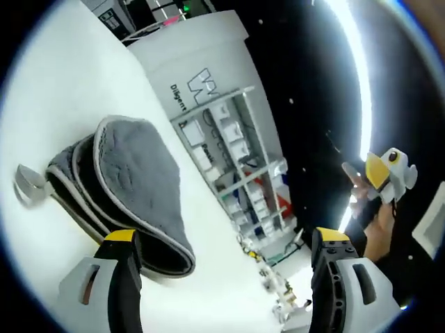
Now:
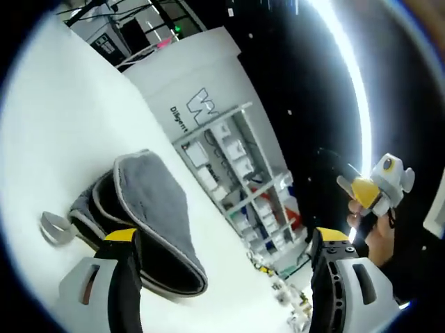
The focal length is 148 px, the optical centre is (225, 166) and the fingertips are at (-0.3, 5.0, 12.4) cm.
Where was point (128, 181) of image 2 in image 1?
[117, 142]
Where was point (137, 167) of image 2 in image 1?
[129, 131]
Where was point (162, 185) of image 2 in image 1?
[154, 153]
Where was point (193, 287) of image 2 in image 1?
[179, 268]
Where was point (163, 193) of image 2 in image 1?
[155, 162]
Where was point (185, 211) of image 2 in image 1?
[177, 185]
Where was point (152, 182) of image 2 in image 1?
[144, 148]
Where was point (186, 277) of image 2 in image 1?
[172, 258]
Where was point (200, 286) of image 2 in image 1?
[187, 267]
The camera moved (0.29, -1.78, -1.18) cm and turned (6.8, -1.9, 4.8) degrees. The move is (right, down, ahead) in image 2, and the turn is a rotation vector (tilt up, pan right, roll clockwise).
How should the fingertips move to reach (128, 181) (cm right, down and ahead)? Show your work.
Match in image 1: (117, 142)
Lens distortion: too large to triangulate
Estimated depth: about 15.0 cm
Right of the camera: about -11.6 cm
Down from the camera: about 1.8 cm
From the fingertips = (right, down, depth) - fingertips = (-11.6, 1.8, 15.0) - (-0.3, 5.0, 12.4) = (-11.3, -3.2, 2.6) cm
Between the fingers? no
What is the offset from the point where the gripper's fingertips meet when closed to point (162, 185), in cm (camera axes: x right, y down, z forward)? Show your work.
Match in image 1: (154, 153)
Lens distortion: small
Corrected for the turn = (154, 153) rotated by (-6.8, 1.9, -4.8) degrees = (160, 176)
Shift in y = 176 - 185 = -9 px, too small to triangulate
Estimated depth: about 27.9 cm
Right of the camera: about -12.8 cm
Down from the camera: about 3.9 cm
From the fingertips = (right, down, depth) - fingertips = (-12.8, 3.9, 27.9) - (-0.3, 5.0, 12.4) = (-12.5, -1.1, 15.5) cm
Between the fingers? no
